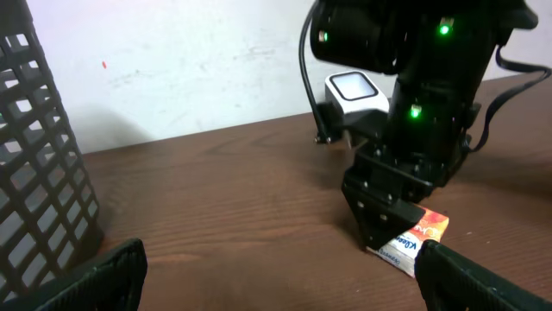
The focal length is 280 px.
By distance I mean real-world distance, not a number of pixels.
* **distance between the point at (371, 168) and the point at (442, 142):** 57 millimeters.
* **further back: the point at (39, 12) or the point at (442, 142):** The point at (39, 12).
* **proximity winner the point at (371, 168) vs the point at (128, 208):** The point at (371, 168).
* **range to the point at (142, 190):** 457 millimeters.
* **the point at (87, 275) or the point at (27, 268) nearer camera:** The point at (87, 275).
